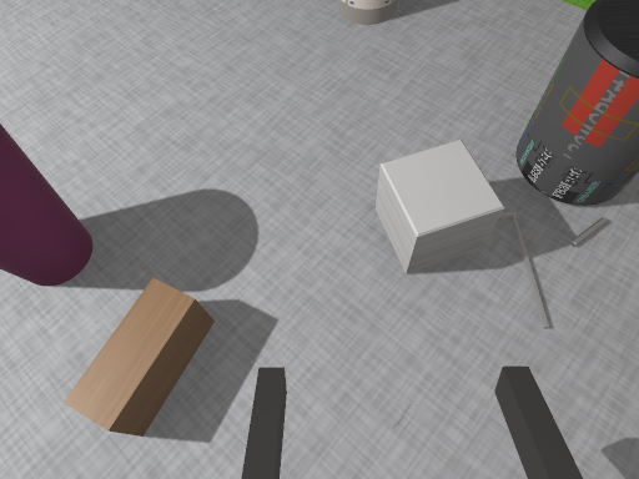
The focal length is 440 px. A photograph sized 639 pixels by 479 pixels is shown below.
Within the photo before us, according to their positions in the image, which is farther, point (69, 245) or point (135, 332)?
point (69, 245)

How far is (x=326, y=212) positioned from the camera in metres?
0.303

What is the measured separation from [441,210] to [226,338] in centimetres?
14.7

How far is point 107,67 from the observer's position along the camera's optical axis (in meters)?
0.385

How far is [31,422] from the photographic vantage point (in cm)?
24.9

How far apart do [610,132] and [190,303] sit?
9.54 inches

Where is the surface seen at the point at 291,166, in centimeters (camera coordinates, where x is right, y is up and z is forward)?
(-2.1, 5.4, 32.3)

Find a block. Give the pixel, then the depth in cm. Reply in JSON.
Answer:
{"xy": [141, 361], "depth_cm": 22.1}

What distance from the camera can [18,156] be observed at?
0.729 feet

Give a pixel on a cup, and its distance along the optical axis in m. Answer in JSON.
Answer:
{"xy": [36, 223], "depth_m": 0.240}

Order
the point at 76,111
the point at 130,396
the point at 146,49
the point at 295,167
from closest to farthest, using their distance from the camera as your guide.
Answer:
the point at 130,396 → the point at 295,167 → the point at 76,111 → the point at 146,49

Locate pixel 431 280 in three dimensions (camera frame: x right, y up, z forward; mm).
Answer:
(70, -26, 275)

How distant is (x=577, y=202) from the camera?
11.31 inches

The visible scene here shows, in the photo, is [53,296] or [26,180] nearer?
[26,180]

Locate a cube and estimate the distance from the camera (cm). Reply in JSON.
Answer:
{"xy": [436, 205], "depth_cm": 24.0}

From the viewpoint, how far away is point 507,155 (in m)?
0.317

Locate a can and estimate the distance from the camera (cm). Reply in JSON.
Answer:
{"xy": [589, 112], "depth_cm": 23.3}

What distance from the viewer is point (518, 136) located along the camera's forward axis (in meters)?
0.324

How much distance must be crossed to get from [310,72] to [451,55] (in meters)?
0.119

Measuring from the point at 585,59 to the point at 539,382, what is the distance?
0.566 ft

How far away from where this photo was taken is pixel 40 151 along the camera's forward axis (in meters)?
0.344

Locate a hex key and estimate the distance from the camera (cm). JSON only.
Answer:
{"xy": [528, 267], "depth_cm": 27.2}
